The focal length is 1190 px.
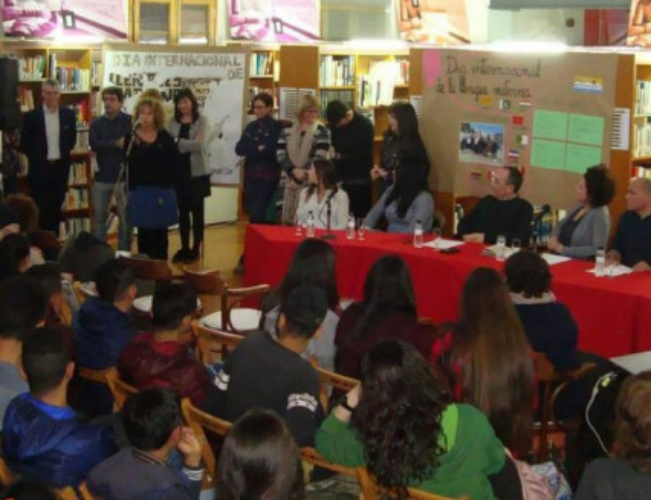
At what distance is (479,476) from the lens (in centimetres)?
370

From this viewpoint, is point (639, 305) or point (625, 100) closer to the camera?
point (639, 305)

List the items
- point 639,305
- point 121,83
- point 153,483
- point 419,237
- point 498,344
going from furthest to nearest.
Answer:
point 121,83 > point 419,237 > point 639,305 > point 498,344 > point 153,483

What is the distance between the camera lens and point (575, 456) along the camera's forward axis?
15.8ft

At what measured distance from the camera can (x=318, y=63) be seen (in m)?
11.2

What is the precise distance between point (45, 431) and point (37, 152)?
24.1 ft

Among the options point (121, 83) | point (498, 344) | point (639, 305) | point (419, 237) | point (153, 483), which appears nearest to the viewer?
point (153, 483)

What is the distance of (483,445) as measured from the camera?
3.72m

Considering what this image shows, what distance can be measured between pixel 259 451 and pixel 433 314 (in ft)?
15.9

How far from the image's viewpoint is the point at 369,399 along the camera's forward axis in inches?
146

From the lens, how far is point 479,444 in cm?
371

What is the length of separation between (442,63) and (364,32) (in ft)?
18.1

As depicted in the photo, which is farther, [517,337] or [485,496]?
[517,337]

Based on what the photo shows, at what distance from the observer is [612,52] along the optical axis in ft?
29.7

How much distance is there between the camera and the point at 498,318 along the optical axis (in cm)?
452

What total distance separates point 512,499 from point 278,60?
938cm

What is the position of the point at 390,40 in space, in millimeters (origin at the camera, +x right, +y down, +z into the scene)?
(787, -2538, 14397)

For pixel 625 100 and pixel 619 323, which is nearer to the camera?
pixel 619 323

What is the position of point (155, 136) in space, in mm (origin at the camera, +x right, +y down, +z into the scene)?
(-1436, -953, 10042)

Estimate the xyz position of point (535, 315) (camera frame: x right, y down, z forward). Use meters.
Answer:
(0.98, 0.31, 5.53)

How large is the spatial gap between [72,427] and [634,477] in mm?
1912

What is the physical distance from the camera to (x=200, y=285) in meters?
6.98

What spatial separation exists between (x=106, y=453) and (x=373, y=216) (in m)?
5.15
